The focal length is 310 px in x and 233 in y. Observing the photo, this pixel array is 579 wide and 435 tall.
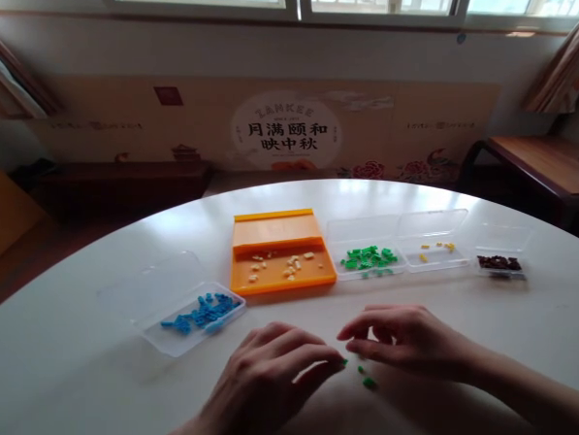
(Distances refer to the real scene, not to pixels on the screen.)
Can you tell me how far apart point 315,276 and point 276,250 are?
0.08 m

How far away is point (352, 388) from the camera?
0.26m

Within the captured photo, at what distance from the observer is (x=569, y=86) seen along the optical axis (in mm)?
1455

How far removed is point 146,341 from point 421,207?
8.396ft

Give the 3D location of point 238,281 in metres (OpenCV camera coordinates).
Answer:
(-0.064, 0.109, 0.409)

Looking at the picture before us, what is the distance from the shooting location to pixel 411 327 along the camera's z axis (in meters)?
0.23

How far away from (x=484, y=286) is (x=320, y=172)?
169.5 centimetres

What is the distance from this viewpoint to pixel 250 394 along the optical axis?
0.21 m

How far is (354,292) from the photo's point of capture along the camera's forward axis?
1.217 ft

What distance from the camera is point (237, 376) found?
22.7cm

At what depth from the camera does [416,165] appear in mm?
1943

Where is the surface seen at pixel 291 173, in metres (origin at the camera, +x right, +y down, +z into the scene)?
(0.026, -0.350, 1.973)

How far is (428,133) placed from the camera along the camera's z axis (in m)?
1.75

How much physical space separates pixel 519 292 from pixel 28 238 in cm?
191.2

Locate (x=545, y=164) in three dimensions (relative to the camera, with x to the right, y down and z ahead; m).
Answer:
(1.178, -0.340, 1.273)

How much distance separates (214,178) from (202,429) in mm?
1834

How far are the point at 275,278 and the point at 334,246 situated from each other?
10.6 cm

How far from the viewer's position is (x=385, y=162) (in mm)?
1913
